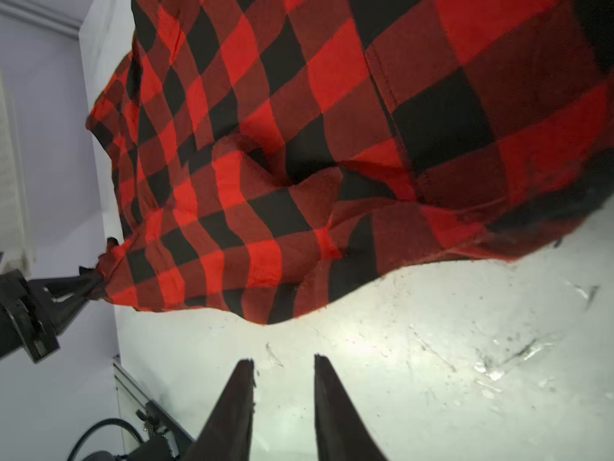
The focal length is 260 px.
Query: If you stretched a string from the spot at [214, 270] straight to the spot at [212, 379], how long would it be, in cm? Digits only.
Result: 16.2
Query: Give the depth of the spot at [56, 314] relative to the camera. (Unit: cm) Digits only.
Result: 28.8
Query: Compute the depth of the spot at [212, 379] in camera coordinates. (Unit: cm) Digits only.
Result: 33.0
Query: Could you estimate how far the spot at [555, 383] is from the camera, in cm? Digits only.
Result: 14.2
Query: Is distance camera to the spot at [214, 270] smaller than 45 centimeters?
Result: yes
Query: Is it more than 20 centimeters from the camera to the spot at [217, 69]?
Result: yes
